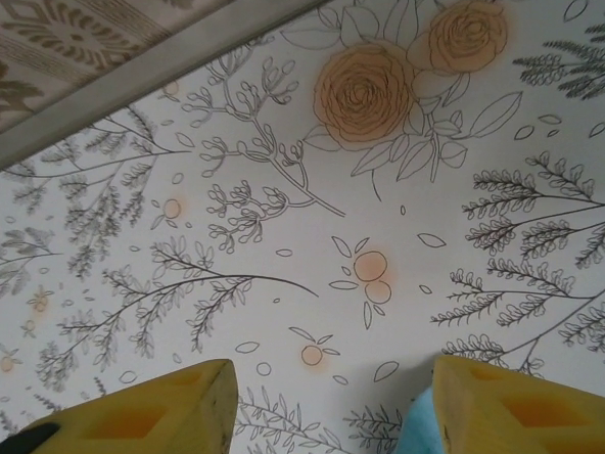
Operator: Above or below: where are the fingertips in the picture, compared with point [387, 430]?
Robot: above
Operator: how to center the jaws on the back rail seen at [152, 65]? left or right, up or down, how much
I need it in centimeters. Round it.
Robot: 9 centimeters left, then 6 centimeters up
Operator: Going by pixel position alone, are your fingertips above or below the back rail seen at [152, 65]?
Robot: below
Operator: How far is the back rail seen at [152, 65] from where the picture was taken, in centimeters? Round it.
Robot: 19 centimeters
